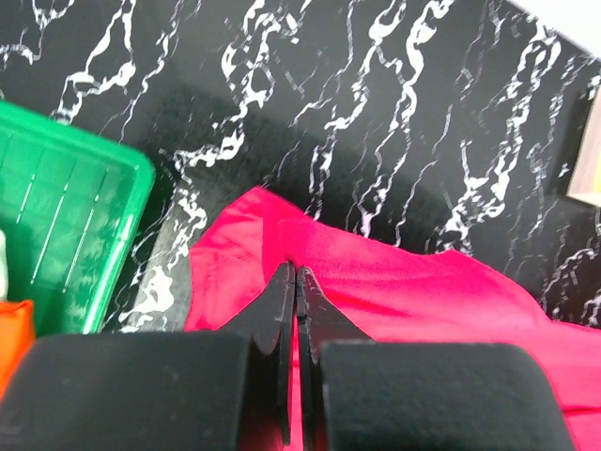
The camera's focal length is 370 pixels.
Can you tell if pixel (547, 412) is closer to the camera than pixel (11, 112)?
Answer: Yes
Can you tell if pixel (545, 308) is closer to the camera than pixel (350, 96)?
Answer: No
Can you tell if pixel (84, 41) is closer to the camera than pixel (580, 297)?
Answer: Yes
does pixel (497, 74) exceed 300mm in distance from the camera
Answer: Yes
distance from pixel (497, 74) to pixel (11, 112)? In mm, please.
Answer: 436mm
